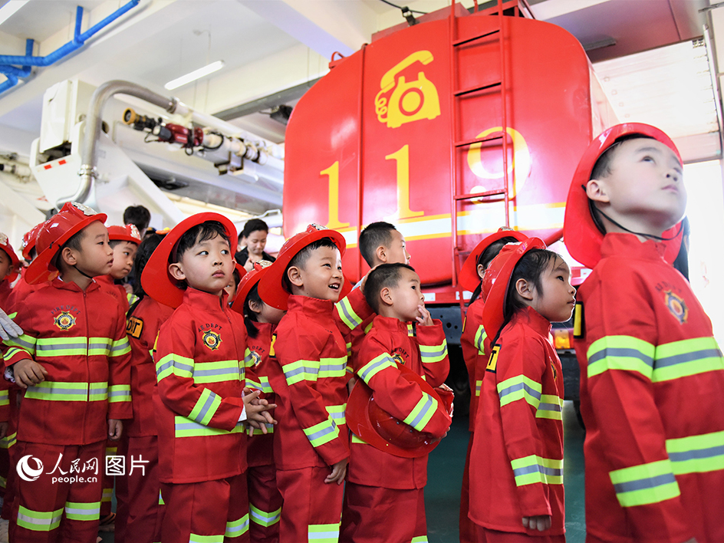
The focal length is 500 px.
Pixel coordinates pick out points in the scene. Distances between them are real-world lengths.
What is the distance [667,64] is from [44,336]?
6.64m

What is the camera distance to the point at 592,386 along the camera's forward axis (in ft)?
3.43

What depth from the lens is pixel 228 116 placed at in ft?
30.0

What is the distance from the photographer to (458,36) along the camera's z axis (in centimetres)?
323

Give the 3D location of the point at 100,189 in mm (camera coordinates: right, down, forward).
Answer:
(-2725, -851, 5252)

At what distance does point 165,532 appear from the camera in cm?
183

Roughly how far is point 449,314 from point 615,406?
2.06 metres

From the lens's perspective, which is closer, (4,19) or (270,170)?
(4,19)

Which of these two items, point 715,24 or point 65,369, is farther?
point 715,24

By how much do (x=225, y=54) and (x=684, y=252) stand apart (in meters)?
7.72

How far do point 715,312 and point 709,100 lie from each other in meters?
3.19

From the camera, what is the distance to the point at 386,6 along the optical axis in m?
6.22

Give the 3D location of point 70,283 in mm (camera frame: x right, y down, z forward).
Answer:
(-1319, 54, 2285)

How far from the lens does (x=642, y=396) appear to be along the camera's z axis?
3.20 feet

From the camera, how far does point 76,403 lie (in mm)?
2154

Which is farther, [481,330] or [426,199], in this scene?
[426,199]

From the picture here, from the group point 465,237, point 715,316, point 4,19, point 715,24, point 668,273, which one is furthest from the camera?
point 715,316

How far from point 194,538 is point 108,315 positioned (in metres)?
1.12

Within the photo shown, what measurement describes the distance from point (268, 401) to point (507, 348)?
1.21 metres

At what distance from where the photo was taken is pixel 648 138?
113 centimetres

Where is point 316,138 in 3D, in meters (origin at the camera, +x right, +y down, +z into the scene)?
(-0.35, -1.03, 3.88)

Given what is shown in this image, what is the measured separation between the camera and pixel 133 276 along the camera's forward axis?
362 centimetres

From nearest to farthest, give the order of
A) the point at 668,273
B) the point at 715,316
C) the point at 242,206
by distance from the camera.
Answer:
the point at 668,273, the point at 715,316, the point at 242,206
